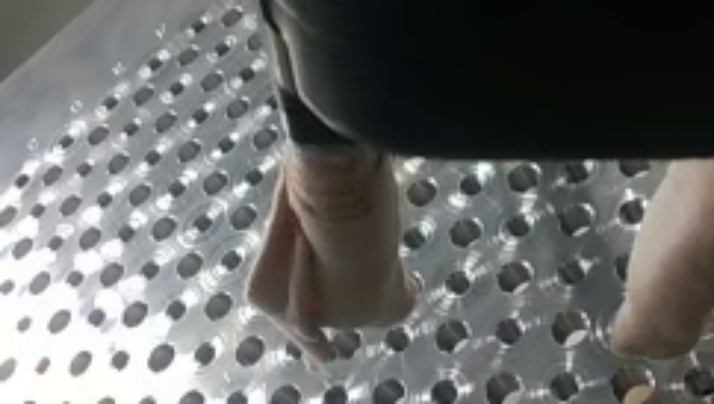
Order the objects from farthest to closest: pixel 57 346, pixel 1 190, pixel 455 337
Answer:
pixel 1 190 → pixel 57 346 → pixel 455 337

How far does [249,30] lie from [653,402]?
0.194m

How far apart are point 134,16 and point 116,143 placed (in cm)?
6.3

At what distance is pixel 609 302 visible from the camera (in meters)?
0.189

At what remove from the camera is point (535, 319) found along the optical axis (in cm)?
19.6

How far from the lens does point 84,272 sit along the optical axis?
0.282 m

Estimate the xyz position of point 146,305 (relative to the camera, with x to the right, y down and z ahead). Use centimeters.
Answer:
(-5.9, 2.9, 26.1)

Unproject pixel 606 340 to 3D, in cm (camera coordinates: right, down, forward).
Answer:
(5.3, 2.9, 18.5)

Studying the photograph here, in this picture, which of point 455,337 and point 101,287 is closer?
point 455,337

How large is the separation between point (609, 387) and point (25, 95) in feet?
0.853

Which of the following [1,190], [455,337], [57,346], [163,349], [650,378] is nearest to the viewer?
[650,378]

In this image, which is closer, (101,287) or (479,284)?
(479,284)

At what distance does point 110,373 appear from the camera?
253 mm

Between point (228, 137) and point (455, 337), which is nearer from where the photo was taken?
point (455, 337)

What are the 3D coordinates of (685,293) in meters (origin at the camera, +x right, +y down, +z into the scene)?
(0.050, 0.014, 0.130)

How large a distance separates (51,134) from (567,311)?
21.1 cm

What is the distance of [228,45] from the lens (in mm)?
314

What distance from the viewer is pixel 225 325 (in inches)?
9.50

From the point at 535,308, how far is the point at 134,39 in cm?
20.3

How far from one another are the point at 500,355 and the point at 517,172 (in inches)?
1.97

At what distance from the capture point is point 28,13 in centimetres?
193.2

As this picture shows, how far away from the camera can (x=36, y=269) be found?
29.3 cm

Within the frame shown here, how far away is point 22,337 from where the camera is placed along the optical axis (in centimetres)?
27.8
